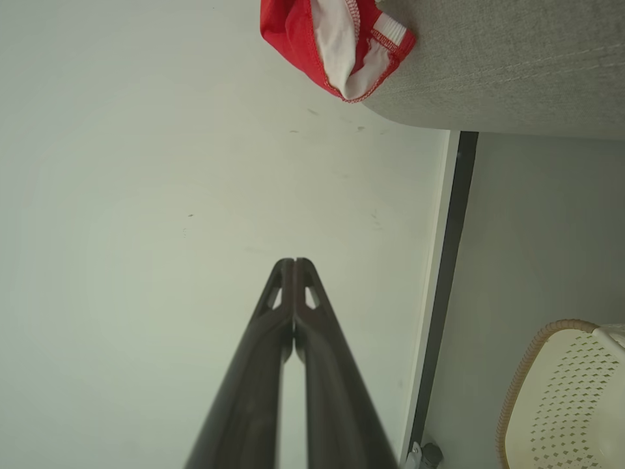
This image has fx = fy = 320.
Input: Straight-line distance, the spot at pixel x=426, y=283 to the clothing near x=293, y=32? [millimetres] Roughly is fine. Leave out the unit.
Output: 662
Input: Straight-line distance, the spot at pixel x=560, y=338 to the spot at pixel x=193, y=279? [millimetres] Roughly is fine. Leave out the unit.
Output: 639
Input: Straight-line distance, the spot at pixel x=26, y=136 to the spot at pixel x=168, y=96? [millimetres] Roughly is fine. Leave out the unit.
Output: 254
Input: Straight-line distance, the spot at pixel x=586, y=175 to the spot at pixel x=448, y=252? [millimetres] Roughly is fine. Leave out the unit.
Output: 331
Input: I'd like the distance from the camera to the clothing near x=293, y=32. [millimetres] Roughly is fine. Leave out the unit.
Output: 236
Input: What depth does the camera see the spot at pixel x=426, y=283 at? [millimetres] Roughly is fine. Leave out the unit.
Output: 766
